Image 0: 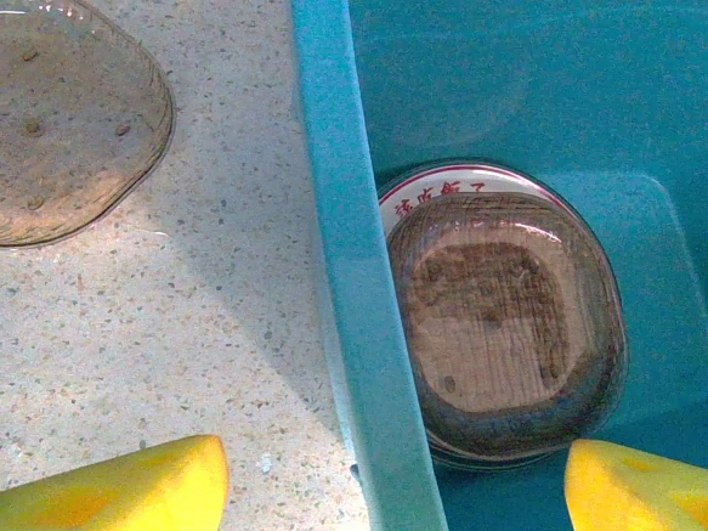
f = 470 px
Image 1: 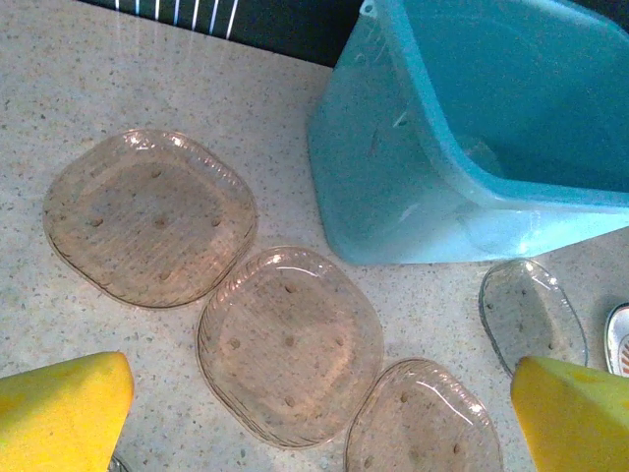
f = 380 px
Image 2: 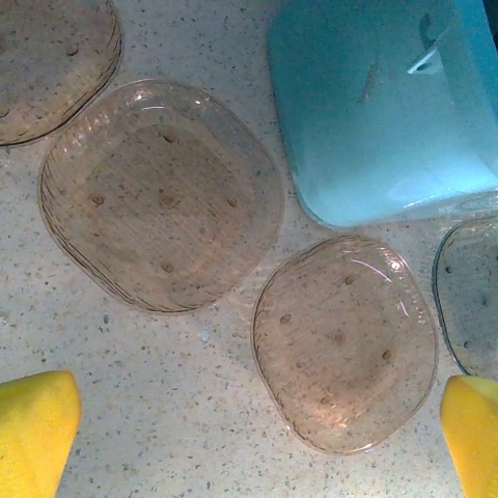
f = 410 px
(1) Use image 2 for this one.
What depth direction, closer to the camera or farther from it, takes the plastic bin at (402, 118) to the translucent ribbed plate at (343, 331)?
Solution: Farther.
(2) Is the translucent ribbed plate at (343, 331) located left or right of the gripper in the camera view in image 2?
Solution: Right.
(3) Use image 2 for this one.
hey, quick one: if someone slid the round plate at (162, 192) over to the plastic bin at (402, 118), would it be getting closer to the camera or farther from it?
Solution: Closer.
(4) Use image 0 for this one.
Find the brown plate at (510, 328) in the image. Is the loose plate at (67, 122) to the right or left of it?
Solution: Left.
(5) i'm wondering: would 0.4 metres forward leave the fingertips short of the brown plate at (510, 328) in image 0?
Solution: No.
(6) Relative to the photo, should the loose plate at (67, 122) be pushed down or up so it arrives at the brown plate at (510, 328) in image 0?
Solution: Down.
